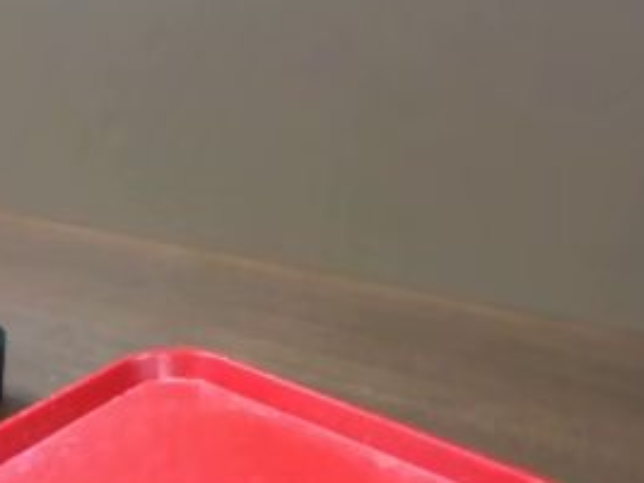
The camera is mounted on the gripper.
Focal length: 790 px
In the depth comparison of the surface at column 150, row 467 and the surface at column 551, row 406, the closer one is the surface at column 150, row 467.
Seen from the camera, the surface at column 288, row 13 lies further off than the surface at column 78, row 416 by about 6.5 in.
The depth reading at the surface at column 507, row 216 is 23.9 in.
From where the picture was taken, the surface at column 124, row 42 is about 26.6 in away.
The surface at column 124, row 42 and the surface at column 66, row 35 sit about 2.4 in from each other.
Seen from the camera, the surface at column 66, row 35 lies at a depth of 27.3 in.
